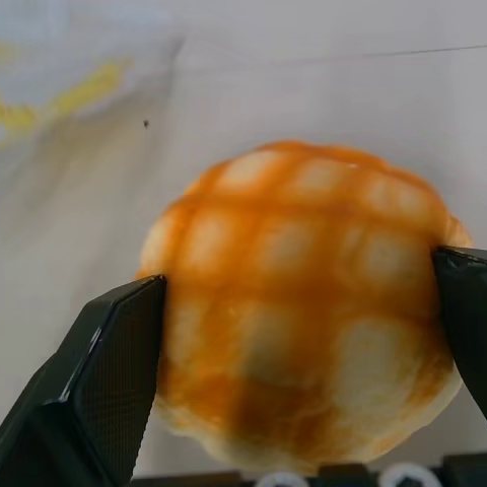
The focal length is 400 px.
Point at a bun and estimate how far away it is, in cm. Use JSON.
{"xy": [296, 303], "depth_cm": 7.9}
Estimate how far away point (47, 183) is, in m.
0.16
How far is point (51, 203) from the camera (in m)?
0.15
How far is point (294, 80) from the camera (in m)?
0.16
